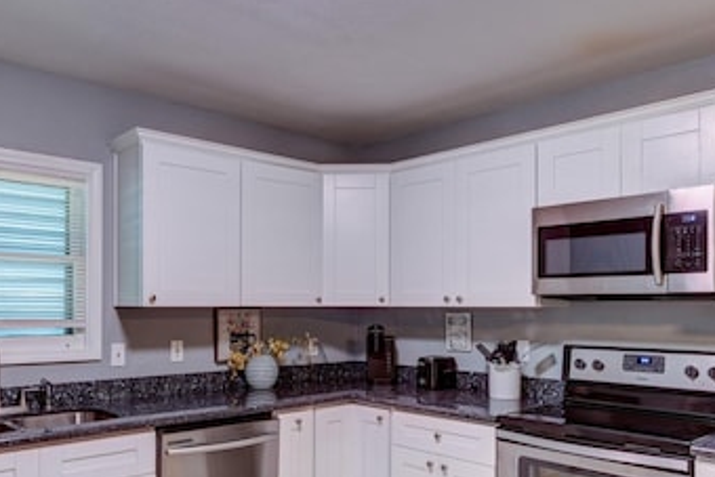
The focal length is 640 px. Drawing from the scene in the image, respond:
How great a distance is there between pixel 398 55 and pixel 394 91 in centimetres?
49

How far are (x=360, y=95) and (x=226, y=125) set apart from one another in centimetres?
85

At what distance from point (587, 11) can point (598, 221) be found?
0.86 m

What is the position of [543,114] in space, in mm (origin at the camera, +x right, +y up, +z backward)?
(986, 648, -3573)

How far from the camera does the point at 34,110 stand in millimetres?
3037

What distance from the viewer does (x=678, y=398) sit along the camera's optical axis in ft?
9.33

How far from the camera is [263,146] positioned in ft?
13.3

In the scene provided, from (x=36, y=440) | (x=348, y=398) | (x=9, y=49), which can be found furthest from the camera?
(x=348, y=398)

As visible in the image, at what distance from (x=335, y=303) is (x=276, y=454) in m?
1.04

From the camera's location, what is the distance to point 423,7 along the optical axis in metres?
2.51

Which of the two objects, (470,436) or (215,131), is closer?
(470,436)

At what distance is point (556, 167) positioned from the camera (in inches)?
122

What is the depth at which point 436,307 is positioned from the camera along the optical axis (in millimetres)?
3616

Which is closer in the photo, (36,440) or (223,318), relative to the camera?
(36,440)

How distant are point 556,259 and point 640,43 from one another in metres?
0.96

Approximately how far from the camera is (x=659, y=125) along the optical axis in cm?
279

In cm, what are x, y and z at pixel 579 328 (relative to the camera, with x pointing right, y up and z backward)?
(111, -47, -327)

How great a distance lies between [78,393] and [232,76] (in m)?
1.72

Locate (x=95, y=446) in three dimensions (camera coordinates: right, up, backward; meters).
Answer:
(-1.06, -0.84, -2.48)

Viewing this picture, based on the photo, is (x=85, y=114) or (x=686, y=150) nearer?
(x=686, y=150)

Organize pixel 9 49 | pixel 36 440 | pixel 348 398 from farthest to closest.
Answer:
pixel 348 398 → pixel 9 49 → pixel 36 440

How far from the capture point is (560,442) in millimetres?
2571

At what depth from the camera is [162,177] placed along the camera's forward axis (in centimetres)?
314
